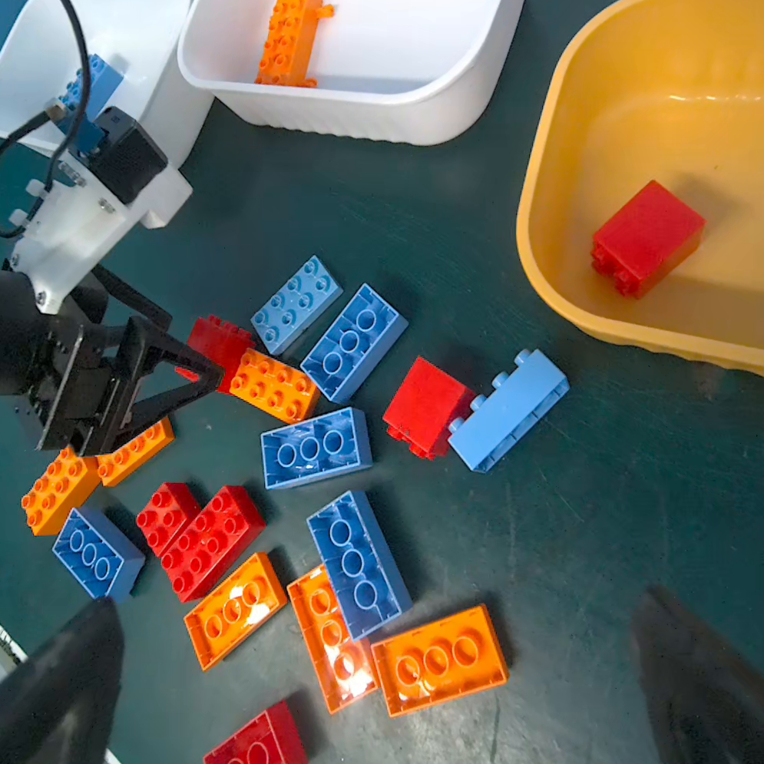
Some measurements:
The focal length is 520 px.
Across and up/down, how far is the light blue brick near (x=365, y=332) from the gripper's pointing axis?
0.1 cm right / 4.9 cm down
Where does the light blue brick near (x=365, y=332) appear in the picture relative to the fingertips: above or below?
above
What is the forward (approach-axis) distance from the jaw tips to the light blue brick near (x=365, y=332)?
22.8 cm
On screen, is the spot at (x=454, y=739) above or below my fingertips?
below
